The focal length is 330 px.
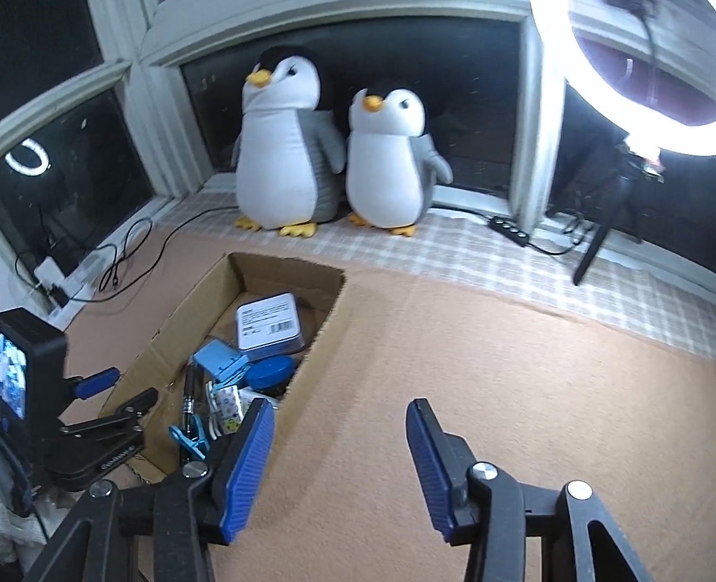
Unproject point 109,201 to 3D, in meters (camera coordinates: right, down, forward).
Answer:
(-0.535, -0.211, 0.558)

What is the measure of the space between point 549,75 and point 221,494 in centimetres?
46.8

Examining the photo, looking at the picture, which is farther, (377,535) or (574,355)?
(574,355)

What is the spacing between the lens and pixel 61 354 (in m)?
0.133

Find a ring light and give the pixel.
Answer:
[655,49]

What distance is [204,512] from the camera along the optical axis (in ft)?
0.188

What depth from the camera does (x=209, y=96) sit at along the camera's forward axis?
1.829 feet

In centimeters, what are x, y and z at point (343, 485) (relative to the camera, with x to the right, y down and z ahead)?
(-1.0, 16.0, 24.0)

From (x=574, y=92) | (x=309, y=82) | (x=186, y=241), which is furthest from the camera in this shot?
(x=186, y=241)

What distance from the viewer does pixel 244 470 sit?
0.248ft

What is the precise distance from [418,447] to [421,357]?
0.770ft

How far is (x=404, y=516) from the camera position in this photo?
216mm

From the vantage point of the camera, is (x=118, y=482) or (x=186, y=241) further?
(x=186, y=241)

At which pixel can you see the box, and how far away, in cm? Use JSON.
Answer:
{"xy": [327, 334], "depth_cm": 29.3}

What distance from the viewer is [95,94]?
42.9cm

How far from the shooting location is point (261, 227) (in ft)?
1.737

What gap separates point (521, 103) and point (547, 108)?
0.161ft

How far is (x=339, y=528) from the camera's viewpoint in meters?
0.214

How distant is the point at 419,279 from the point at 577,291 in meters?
0.215
